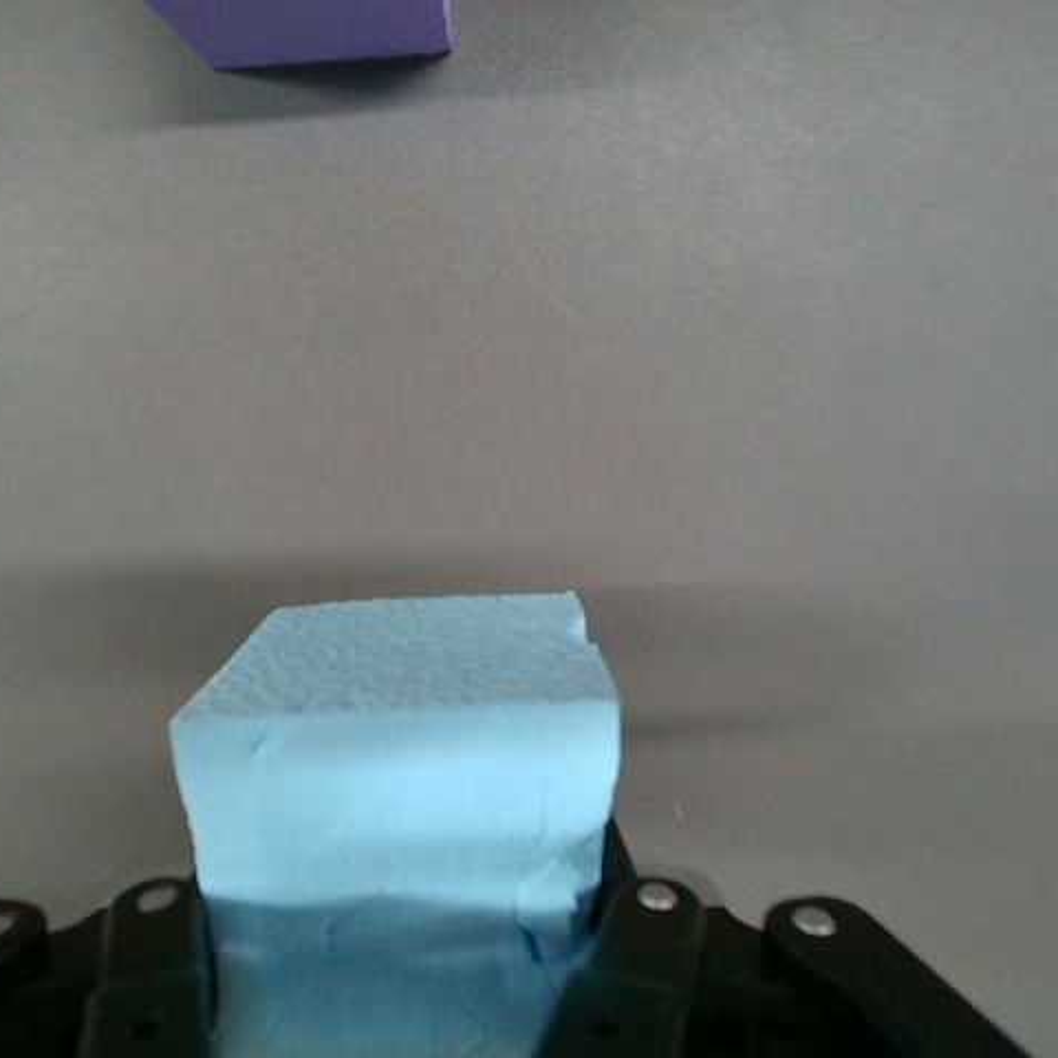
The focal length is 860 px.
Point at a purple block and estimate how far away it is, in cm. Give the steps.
Location: (236, 34)
Opposite edges: (179, 34), (450, 34)
Apparent span = 450 - 179 = 271 px
Physical span ~ 6.1 cm
Distance from the camera = focal length * physical span / apparent span = 860 * 6.1 / 271 = 19.4 cm
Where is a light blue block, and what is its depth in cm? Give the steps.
Location: (400, 761)
Opposite edges: (193, 835), (605, 822)
Apparent span = sqrt((605 - 193)**2 + (835 - 822)**2) = 412 px
Physical span ~ 5.2 cm
Distance from the camera = focal length * physical span / apparent span = 860 * 5.2 / 412 = 10.9 cm
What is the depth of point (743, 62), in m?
0.205
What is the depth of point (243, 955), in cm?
11.1
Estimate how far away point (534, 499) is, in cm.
22.6
